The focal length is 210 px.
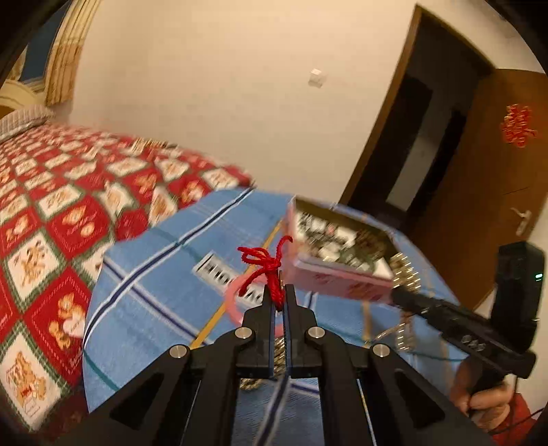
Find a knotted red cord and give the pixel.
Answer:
[265,266]

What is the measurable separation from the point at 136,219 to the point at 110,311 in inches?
6.11

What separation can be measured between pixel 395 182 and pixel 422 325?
121.06 inches

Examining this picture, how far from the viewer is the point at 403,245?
422mm

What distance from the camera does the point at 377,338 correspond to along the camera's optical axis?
21.0 cm

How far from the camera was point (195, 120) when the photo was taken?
124.6cm

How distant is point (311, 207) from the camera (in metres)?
0.35

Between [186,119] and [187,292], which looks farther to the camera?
[186,119]

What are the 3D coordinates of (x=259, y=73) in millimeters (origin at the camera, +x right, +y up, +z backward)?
(-106, 1026, -1039)

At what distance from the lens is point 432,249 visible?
1.27m

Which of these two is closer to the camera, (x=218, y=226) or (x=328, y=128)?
(x=218, y=226)

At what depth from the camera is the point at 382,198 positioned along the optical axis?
2.90 metres

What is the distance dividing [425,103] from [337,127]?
2264mm

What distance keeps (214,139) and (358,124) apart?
0.96 meters

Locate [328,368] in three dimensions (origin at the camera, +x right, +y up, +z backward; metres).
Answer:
(0.018, -0.047, -0.063)

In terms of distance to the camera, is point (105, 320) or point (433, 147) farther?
point (433, 147)

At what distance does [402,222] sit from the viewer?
2982 millimetres

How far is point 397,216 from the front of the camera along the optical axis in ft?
9.83
